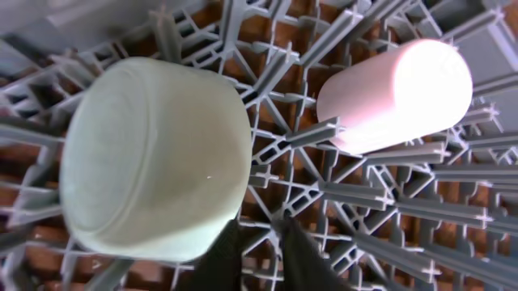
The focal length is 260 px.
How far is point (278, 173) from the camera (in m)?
0.226
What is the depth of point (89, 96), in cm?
14.3
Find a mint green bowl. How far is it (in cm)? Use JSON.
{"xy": [154, 162], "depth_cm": 11.5}
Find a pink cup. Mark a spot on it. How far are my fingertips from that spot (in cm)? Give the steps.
Where the fingertips would meet: at (256, 240), depth ~ 9.5 cm
Pink cup: at (396, 93), depth ~ 15.4 cm
Forward = object depth - fingertip depth = 15.4 - 9.5 = 5.9 cm
Right of the fingertips ~ 8.3 cm
Down from the fingertips ~ -6.5 cm
Total distance = sqrt(forward**2 + right**2 + down**2) = sqrt(5.9**2 + 8.3**2 + (-6.5)**2) = 12.1 cm
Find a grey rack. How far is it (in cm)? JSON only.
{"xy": [405, 203], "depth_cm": 23.4}
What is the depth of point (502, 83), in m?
0.213
